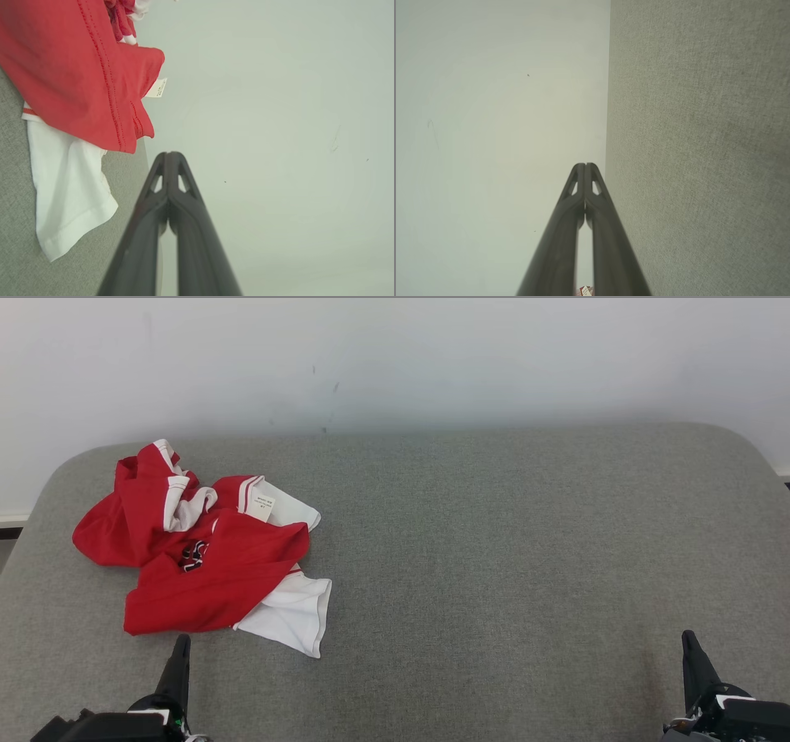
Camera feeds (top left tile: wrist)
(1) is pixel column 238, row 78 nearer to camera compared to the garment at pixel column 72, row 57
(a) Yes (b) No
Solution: b
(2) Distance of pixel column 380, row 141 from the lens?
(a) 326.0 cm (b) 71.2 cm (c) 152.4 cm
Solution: b
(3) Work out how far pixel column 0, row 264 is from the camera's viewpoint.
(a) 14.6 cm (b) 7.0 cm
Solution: a
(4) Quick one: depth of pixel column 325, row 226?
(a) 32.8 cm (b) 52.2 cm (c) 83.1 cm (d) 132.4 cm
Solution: c
